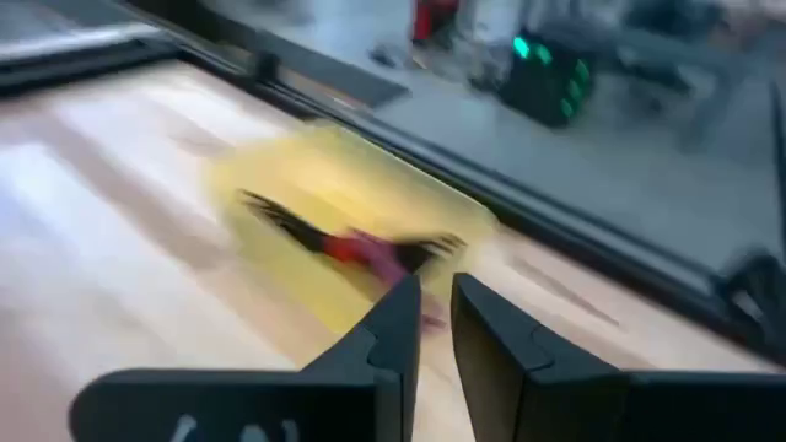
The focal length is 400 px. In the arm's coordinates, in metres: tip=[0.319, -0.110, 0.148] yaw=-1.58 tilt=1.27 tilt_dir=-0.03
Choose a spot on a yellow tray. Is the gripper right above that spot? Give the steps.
Yellow tray: at (321, 171)
Where the gripper would land: below the image
Error right in the image ≈ -0.076 m
Error up in the image ≈ 0.258 m
Image right, in the arm's axes = (cos(yaw), sin(yaw)) = (cos(-1.58), sin(-1.58)) = (-0.009, -1.000)
Image up, in the arm's axes = (-sin(yaw), cos(yaw)) = (1.000, -0.009)
Move = error right × image right + error up × image up = -0.076 × (-0.009, -1.000) + 0.258 × (1.000, -0.009) = (0.259, 0.074) m
Goal = tip + move = (0.319, -0.110) + (0.259, 0.074) = (0.578, -0.036) m
Length of the move = √(0.259² + 0.074²) = 0.269 m
Lined up (within 0.02 m)? 0.269 ≥ 0.02, so no
